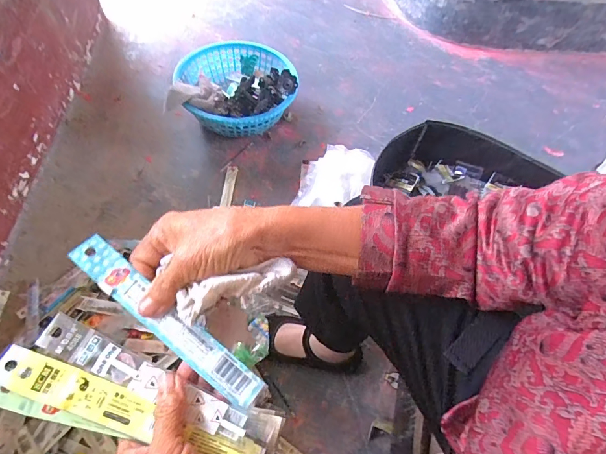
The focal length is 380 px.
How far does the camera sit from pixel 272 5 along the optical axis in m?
1.426

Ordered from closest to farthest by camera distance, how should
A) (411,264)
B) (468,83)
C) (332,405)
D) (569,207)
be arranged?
1. (569,207)
2. (411,264)
3. (332,405)
4. (468,83)

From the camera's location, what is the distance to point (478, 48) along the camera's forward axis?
4.573 feet

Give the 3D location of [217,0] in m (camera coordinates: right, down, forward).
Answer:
(-0.325, -0.857, 1.424)

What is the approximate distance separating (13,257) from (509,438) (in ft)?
3.216

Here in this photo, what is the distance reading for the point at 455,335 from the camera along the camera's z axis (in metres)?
0.367

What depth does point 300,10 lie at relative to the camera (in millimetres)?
1428

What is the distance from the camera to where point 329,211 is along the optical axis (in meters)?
0.302

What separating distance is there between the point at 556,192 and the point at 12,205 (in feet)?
3.381

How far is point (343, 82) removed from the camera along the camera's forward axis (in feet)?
3.978

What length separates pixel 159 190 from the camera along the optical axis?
3.073 feet

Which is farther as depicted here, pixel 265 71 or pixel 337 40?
pixel 337 40

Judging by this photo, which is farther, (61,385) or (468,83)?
(468,83)

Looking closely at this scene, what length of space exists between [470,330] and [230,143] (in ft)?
2.667

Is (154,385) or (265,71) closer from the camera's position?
(154,385)

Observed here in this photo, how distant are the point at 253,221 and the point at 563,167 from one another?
1.156 m

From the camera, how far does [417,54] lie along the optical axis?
4.342 feet

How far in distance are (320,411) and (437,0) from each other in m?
1.390

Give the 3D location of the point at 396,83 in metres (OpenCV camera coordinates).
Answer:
(0.299, -0.456, 1.200)

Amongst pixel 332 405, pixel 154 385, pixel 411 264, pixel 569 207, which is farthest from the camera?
pixel 332 405

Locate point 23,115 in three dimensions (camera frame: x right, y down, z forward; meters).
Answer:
(-0.655, -0.260, 0.882)

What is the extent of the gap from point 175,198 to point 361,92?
666 mm

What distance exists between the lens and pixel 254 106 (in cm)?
97.8
